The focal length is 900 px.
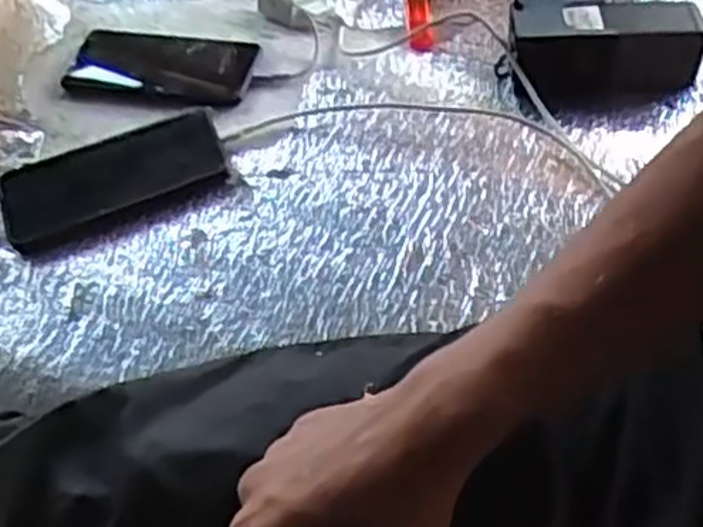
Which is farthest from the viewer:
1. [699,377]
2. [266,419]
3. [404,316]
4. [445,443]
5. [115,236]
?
[115,236]

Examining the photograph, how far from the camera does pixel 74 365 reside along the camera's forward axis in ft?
2.032

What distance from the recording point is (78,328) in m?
0.635

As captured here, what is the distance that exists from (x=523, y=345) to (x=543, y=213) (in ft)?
1.085

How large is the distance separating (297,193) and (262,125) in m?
0.079

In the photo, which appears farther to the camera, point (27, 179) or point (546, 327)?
point (27, 179)

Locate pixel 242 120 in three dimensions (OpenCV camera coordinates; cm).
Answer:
(-8.6, -11.4, 73.2)

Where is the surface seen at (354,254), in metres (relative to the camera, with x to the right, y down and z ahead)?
(0.003, -0.006, 0.640)

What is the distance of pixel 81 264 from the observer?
26.38 inches

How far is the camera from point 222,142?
0.716 meters

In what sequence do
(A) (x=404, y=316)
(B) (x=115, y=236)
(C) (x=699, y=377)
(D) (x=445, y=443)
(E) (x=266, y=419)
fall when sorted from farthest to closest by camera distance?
(B) (x=115, y=236) > (A) (x=404, y=316) > (E) (x=266, y=419) > (C) (x=699, y=377) > (D) (x=445, y=443)

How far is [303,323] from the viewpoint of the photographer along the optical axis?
617 millimetres

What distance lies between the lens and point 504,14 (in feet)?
2.572

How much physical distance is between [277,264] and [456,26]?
11.38 inches

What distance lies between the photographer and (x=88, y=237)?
2.253 feet

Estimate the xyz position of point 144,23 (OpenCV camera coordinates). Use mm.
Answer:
(-181, -211, 823)

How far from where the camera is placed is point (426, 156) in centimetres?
68.5

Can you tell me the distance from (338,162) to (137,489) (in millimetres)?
316

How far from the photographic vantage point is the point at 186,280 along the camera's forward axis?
2.126 feet

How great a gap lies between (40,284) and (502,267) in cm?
32.9

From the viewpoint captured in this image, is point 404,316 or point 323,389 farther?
point 404,316

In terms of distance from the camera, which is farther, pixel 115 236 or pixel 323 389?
pixel 115 236

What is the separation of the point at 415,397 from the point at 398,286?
29.6 centimetres
